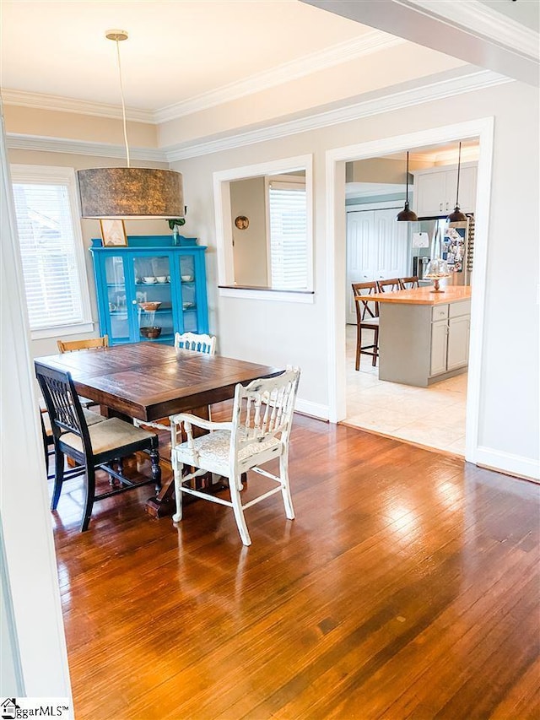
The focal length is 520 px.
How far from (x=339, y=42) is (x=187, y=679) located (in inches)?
142

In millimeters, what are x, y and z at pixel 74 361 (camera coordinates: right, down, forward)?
(-1342, 12, 3545)

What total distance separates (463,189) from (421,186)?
77 centimetres

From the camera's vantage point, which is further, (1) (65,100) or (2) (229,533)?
(1) (65,100)

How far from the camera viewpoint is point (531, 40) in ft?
6.61

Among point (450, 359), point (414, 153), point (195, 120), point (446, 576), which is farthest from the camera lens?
point (414, 153)

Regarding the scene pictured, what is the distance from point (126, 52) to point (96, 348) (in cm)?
209

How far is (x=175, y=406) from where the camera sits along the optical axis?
8.66ft

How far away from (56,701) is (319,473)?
106 inches

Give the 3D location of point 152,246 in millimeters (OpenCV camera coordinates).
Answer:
(-1224, -1185, 5367)

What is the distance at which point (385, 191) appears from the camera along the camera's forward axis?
27.2ft

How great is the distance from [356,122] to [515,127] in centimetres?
122

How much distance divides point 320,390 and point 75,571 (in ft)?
8.66

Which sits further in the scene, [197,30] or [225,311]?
[225,311]

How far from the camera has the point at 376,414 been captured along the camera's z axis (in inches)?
185

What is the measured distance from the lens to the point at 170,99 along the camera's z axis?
4504 mm

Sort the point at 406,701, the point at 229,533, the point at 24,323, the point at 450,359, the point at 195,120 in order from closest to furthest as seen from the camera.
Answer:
the point at 24,323
the point at 406,701
the point at 229,533
the point at 195,120
the point at 450,359

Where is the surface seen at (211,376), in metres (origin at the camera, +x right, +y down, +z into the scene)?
(-0.35, 0.10, 3.06)

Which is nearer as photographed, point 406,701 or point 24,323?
point 24,323

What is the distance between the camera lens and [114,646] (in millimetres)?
2033

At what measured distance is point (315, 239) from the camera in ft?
14.3

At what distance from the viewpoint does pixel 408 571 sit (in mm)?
2432

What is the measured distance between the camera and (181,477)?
9.77ft
